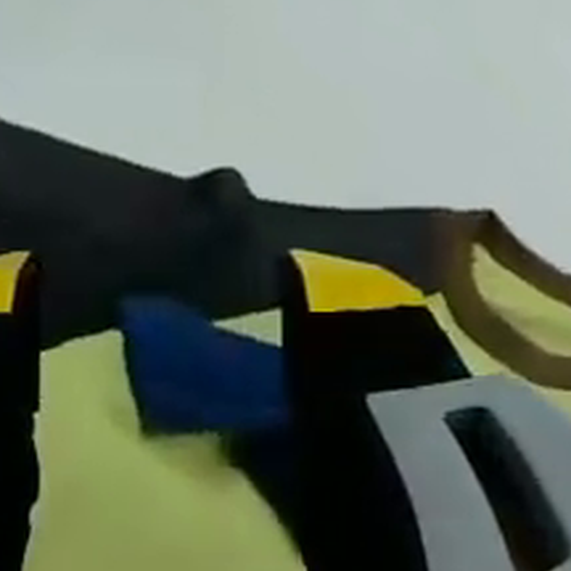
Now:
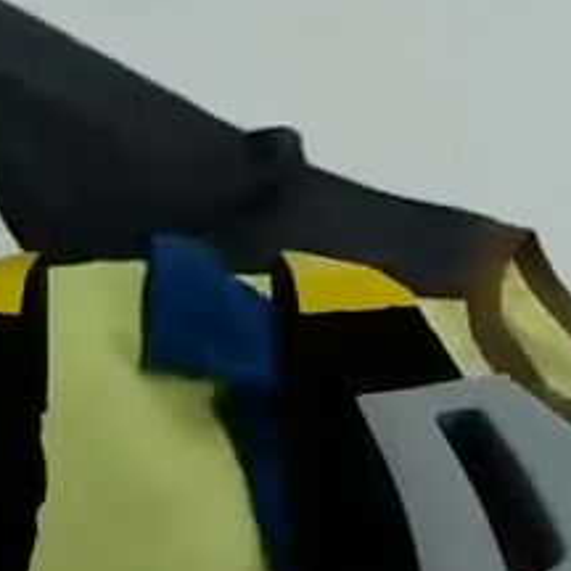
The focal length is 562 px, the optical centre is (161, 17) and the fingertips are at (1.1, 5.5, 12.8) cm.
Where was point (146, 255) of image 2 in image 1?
[119, 321]
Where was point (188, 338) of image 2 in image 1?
[178, 394]
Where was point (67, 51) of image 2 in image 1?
out of view
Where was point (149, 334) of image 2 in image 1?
[140, 400]
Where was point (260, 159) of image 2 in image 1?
[206, 204]
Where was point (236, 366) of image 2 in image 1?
[233, 409]
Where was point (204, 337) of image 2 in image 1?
[194, 389]
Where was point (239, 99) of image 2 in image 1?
[172, 149]
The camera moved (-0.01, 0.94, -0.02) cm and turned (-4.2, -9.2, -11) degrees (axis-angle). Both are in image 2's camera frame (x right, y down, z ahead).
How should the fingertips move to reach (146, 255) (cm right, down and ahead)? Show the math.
In image 1: (119, 321)
Lens distortion: too large to triangulate
Depth by eye ≈ 21.7 cm
Right of the camera ≈ -0.6 cm
Down from the camera ≈ 9.8 cm
From the fingertips = (right, down, depth) - fingertips = (-0.6, 9.8, 21.7) - (1.1, 5.5, 12.8) = (-1.7, 4.3, 8.9) cm
Would closing now pinch that exact spot? no
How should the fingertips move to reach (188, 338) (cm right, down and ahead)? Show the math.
In image 1: (178, 394)
Lens distortion: too large to triangulate
Depth by eye ≈ 18.0 cm
Right of the camera ≈ 1.0 cm
Down from the camera ≈ 11.7 cm
From the fingertips = (right, down, depth) - fingertips = (1.0, 11.7, 18.0) - (1.1, 5.5, 12.8) = (-0.1, 6.2, 5.2) cm
Would closing now pinch that exact spot? no
